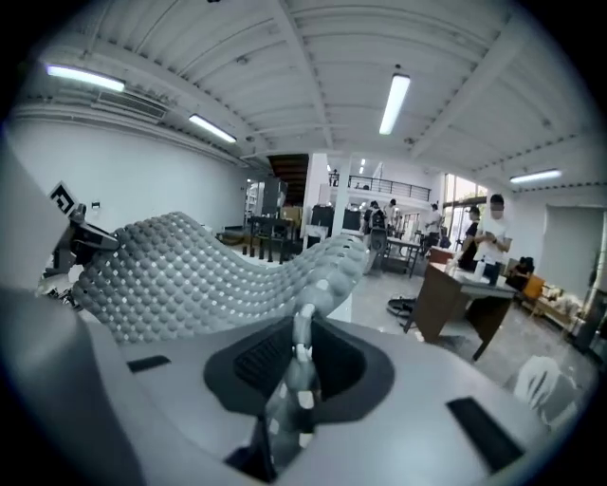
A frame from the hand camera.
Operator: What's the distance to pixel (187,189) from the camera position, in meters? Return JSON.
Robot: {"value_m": 2.718}
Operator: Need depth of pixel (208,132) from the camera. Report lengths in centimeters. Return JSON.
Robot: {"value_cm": 226.4}
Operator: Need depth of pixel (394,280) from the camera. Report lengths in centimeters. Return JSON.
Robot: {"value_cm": 246.6}
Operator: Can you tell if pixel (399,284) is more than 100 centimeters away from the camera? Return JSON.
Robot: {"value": true}
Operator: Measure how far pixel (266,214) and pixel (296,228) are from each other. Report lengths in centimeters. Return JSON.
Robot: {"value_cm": 100.5}
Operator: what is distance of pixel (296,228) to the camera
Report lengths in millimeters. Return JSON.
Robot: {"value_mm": 3573}
